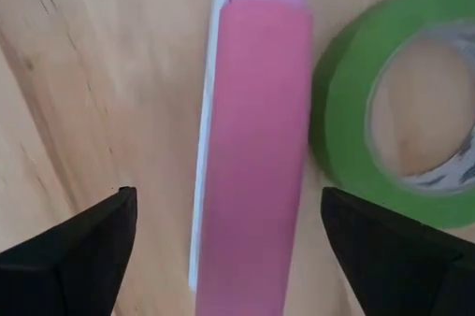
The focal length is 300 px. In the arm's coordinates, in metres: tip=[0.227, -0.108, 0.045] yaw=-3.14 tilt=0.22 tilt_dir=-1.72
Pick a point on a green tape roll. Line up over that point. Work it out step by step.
Green tape roll: pixel (447, 197)
Where the gripper would land: (233, 203)
Error right in the image ≈ 0.114 m
Error up in the image ≈ -0.010 m
Image right, in the arm's axes = (cos(yaw), sin(yaw)) = (cos(-3.14), sin(-3.14)) = (-1.000, -0.002)
Image up, in the arm's axes = (-sin(yaw), cos(yaw)) = (0.002, -1.000)
Move = error right × image right + error up × image up = 0.114 × (-1.000, -0.002) + (-0.010) × (0.002, -1.000) = (-0.114, 0.010) m
Goal = tip + move = (0.227, -0.108) + (-0.114, 0.010) = (0.113, -0.098) m
Length of the move = √((-0.114)² + 0.010²) = 0.114 m
Lined up before the move (within 0.02 m)? 0.114 ≥ 0.02, so no
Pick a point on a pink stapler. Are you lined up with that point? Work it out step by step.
Pink stapler: pixel (257, 76)
Where the gripper would land: (233, 203)
Error right in the image ≈ 0.007 m
Error up in the image ≈ 0.045 m
Image right, in the arm's axes = (cos(yaw), sin(yaw)) = (cos(-3.14), sin(-3.14)) = (-1.000, -0.002)
Image up, in the arm's axes = (-sin(yaw), cos(yaw)) = (0.002, -1.000)
Move = error right × image right + error up × image up = 0.007 × (-1.000, -0.002) + 0.045 × (0.002, -1.000) = (-0.007, -0.045) m
Goal = tip + move = (0.227, -0.108) + (-0.007, -0.045) = (0.220, -0.153) m
Length of the move = √((-0.007)² + (-0.045)²) = 0.046 m
Lined up (within 0.02 m)? 0.046 ≥ 0.02, so no
